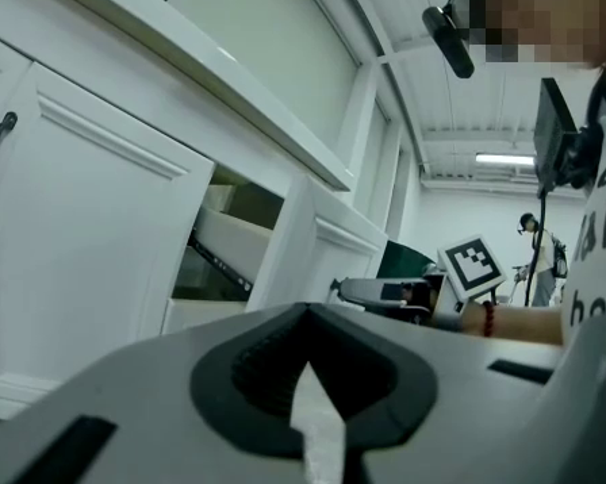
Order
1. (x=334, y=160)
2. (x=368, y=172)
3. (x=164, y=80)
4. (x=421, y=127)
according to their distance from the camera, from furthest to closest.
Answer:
(x=421, y=127) > (x=368, y=172) > (x=334, y=160) > (x=164, y=80)

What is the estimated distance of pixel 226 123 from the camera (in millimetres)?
285

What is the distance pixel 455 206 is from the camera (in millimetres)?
3535

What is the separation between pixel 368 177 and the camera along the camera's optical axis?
2.208 meters

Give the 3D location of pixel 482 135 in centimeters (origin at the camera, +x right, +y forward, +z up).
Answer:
(267.5, 213.6, 146.6)

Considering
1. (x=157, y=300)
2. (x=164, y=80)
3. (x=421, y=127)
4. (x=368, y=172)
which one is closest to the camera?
(x=164, y=80)

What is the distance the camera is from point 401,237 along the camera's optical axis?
116.70 inches

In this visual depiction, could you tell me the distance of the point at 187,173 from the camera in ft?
0.867

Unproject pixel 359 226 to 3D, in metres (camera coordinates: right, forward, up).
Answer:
(0.081, 0.287, 0.021)

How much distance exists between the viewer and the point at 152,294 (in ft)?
0.867

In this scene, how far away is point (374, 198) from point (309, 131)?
2.183 metres

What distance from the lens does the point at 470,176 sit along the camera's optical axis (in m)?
3.374

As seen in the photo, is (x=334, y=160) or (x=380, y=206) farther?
(x=380, y=206)

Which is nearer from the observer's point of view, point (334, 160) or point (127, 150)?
point (127, 150)

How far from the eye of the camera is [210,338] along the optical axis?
0.073 metres

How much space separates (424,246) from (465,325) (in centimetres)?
425.5

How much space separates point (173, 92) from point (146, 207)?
165mm

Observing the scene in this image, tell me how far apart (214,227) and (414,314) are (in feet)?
0.919

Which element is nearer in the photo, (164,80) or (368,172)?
(164,80)

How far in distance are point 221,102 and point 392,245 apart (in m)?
0.793

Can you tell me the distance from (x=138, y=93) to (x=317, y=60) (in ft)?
5.402

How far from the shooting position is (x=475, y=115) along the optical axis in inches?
77.09

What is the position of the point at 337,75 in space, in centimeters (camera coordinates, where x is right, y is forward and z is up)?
(30.3, 142.5, 147.5)
